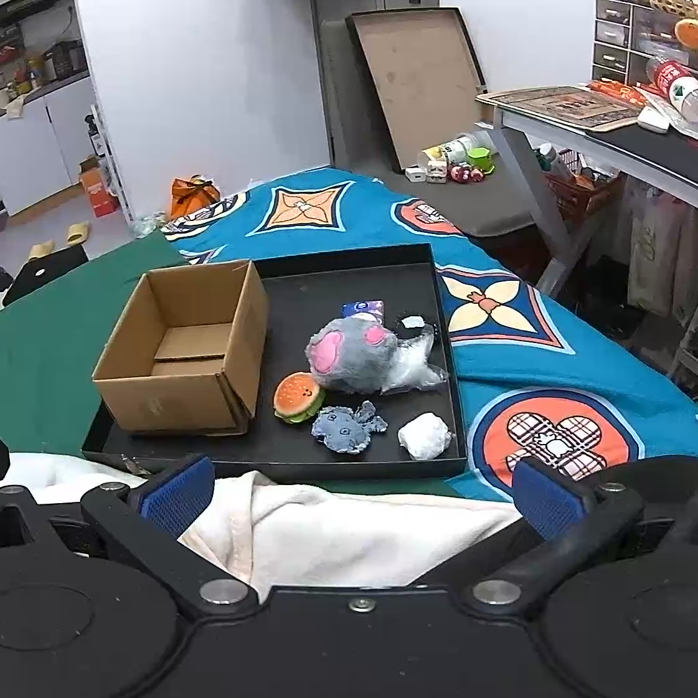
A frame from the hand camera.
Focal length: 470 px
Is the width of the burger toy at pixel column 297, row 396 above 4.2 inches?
No.
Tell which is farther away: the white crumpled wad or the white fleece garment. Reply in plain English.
Of the white crumpled wad and the white fleece garment, the more remote from the camera is the white crumpled wad.
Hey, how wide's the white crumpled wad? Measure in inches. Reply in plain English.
The width of the white crumpled wad is 1.7 inches.
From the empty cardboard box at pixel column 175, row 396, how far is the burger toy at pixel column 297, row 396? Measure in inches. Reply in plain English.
A string stretched from the empty cardboard box to the burger toy at pixel column 297, row 396 would measure 4.7 inches.
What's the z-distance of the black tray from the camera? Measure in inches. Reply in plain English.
The camera is separated from the black tray by 16.9 inches.
